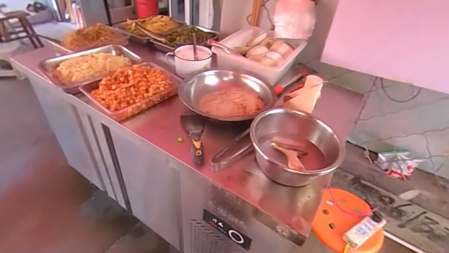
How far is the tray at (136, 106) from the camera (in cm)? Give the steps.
Opposite edges: (96, 106), (176, 76)
Actual size ≈ 27.6 cm
Size in pixels = sqrt((176 - 96)^2 + (106 - 76)^2) = 85 px
Focal length ≈ 250 px
Depth = focal length * actual size / size in pixels = 250 * 27.6 / 85 = 81.2 cm
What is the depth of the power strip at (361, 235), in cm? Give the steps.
Opposite edges: (349, 247), (383, 218)
Actual size ≈ 16.5 cm
Size in pixels = sqrt((383 - 349)^2 + (247 - 218)^2) = 45 px
Depth = focal length * actual size / size in pixels = 250 * 16.5 / 45 = 91.7 cm
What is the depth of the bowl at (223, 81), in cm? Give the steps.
Opposite edges: (178, 95), (274, 95)
Actual size ≈ 31.6 cm
Size in pixels = 274 - 178 = 96 px
Depth = focal length * actual size / size in pixels = 250 * 31.6 / 96 = 82.3 cm
